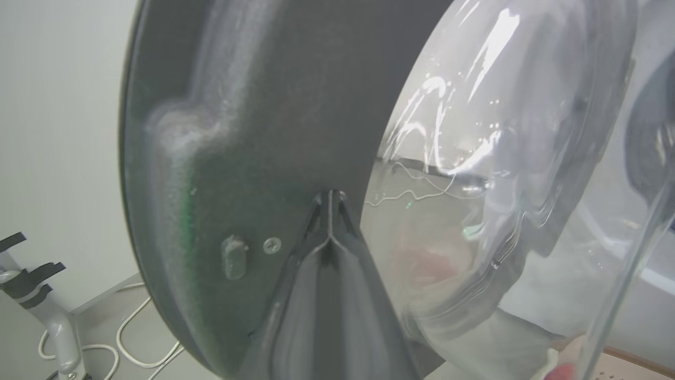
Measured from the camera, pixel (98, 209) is 73 centimeters away.
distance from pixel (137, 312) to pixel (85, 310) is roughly 21 centimeters
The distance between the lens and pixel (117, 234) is 80 centimeters.
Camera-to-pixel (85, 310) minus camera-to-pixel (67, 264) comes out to 16 centimeters.
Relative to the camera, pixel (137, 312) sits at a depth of 85 centimeters.
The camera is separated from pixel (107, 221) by 76 centimeters.
